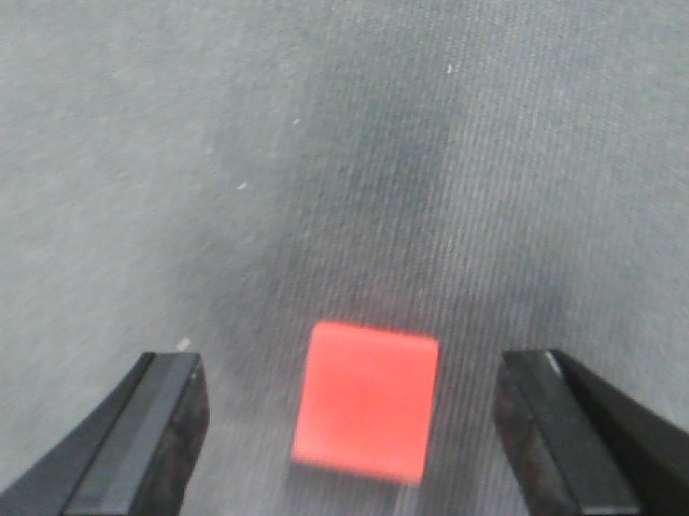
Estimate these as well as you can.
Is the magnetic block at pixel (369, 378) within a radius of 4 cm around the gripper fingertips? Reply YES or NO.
YES

